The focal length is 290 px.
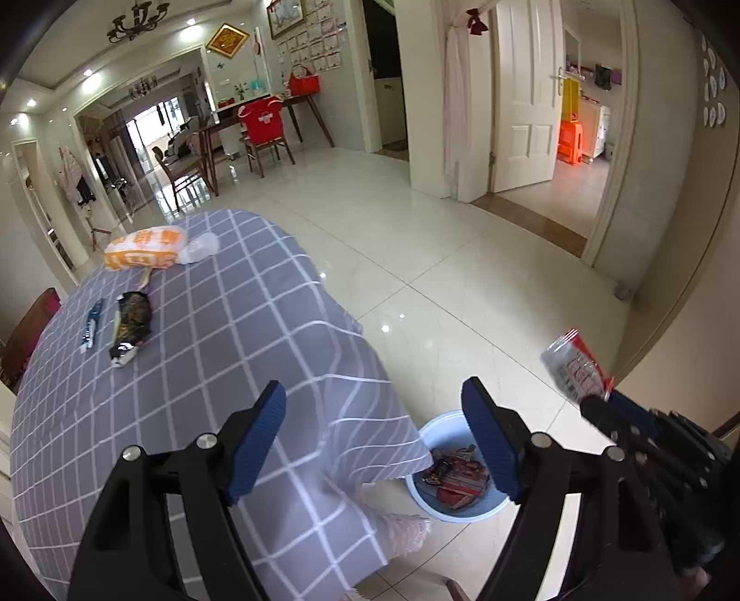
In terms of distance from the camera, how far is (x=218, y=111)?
284.5 centimetres

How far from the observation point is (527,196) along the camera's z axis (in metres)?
1.70

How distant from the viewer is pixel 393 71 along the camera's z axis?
2.07 metres

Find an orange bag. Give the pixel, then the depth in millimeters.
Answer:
(146,248), 233 millimeters

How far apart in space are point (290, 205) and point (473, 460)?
191.5cm

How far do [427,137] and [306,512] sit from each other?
5.931 feet

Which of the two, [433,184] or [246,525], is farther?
[433,184]

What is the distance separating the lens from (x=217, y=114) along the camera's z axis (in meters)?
2.87

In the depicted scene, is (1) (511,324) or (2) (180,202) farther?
(2) (180,202)

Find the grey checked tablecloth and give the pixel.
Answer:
(222,324)

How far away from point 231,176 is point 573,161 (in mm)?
3896

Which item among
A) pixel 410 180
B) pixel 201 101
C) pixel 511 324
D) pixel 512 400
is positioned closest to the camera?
pixel 512 400

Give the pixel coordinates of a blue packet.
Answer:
(91, 324)

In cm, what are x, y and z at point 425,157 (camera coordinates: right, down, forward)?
(33.6, -95.4, 158.6)

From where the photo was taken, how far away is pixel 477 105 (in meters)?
1.19

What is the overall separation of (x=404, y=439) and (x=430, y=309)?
2.708 feet

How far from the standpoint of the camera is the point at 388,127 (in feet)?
8.14

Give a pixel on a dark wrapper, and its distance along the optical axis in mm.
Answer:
(132, 324), 177 mm

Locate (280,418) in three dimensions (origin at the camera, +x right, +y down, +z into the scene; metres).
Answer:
(-0.036, 0.043, 0.101)

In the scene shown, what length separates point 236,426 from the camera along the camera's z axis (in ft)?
0.26

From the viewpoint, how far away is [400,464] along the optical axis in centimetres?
34.7
